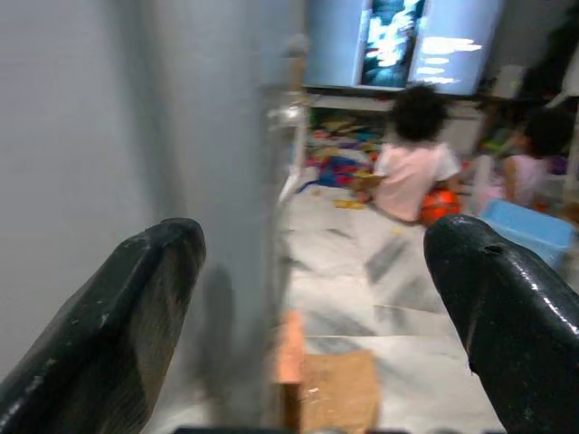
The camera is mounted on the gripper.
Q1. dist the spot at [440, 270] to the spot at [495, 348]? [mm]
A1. 27 mm

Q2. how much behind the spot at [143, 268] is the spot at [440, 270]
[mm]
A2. 26 mm

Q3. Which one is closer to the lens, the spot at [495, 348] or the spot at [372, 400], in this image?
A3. the spot at [495, 348]

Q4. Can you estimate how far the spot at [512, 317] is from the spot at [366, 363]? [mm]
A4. 1023 mm

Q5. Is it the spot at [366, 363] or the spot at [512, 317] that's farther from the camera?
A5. the spot at [366, 363]

